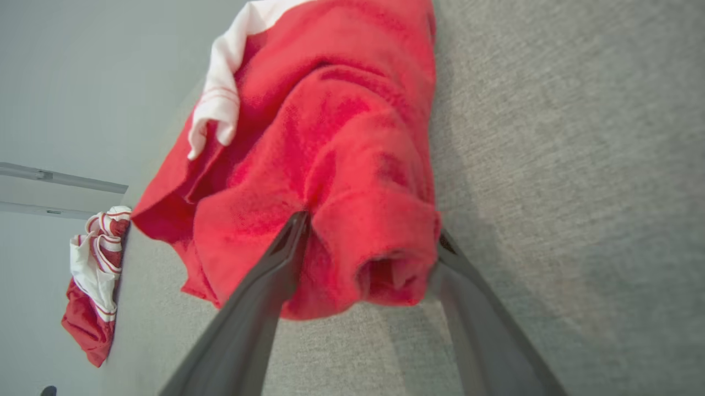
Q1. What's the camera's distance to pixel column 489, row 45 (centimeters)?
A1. 10.1cm or so.

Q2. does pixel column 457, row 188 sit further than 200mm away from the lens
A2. No

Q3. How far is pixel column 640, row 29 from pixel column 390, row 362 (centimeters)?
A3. Estimated: 14.0cm.

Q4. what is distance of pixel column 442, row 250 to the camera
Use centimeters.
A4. Pixel column 442, row 250 sits about 8.3cm away.

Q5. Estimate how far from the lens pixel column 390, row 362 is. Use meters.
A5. It's roughly 0.109m from the lens.

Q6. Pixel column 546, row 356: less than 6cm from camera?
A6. No

